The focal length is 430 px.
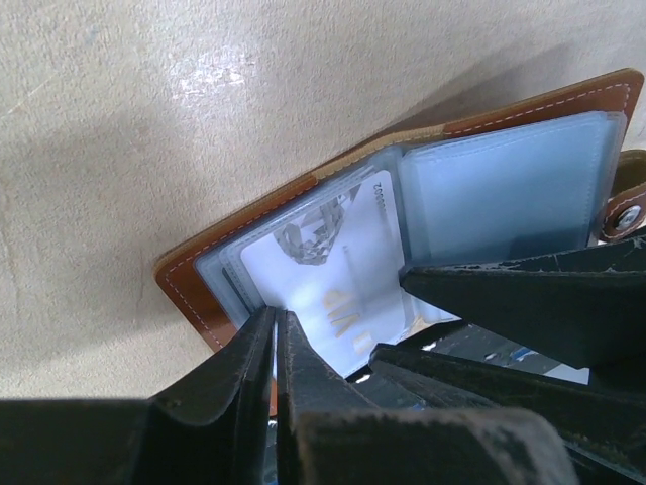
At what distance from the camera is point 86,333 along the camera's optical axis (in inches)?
5.07

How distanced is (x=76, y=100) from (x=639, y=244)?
0.155 metres

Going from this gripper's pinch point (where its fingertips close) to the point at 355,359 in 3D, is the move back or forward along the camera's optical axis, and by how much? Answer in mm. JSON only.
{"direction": "forward", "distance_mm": 42}

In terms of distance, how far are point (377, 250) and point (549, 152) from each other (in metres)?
0.063

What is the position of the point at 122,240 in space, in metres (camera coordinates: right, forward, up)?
(-0.056, 0.117, 0.000)

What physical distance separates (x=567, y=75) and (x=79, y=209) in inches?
6.82

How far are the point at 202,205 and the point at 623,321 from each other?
12.9 centimetres

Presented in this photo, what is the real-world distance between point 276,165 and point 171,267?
0.043m

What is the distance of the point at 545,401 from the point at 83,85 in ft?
0.438

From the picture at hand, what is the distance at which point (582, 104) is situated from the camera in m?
0.136

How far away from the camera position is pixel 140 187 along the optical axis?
0.364ft

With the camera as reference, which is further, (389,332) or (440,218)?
(389,332)

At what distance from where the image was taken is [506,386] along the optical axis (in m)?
0.120

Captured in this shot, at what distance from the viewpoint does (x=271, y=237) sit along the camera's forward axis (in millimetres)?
133

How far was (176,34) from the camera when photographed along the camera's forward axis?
9.5 centimetres

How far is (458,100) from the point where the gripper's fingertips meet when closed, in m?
0.095

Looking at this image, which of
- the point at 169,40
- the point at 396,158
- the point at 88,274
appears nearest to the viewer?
the point at 169,40

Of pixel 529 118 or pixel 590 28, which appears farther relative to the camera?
pixel 590 28

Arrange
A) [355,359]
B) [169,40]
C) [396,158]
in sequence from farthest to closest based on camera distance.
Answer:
[355,359] > [396,158] > [169,40]

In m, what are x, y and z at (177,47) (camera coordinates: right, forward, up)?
(-0.033, 0.096, 0.044)

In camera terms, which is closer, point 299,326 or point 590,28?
point 299,326

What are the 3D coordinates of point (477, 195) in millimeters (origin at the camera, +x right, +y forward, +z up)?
(52, 149, 16)

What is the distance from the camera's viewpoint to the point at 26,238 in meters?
0.104

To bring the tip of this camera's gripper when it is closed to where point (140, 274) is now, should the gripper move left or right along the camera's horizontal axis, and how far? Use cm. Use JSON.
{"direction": "left", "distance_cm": 3.8}

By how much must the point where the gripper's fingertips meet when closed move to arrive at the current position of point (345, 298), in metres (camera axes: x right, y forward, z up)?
(0.025, 0.016, 0.005)

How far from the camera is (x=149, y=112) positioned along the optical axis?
0.333 ft

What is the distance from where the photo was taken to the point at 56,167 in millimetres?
98
